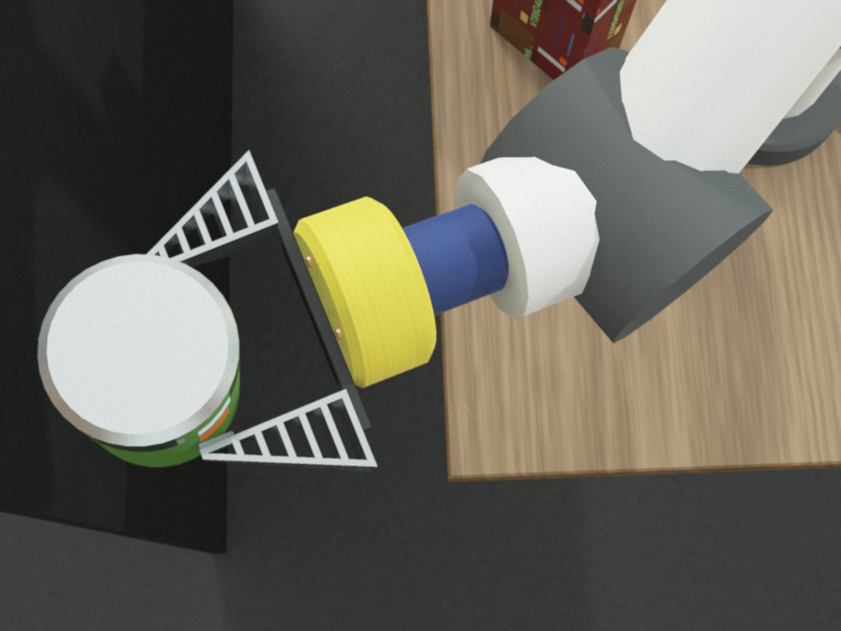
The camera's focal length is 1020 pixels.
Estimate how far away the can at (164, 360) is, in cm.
37.2
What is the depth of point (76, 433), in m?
0.899
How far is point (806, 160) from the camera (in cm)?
83.0
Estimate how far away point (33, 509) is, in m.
0.794
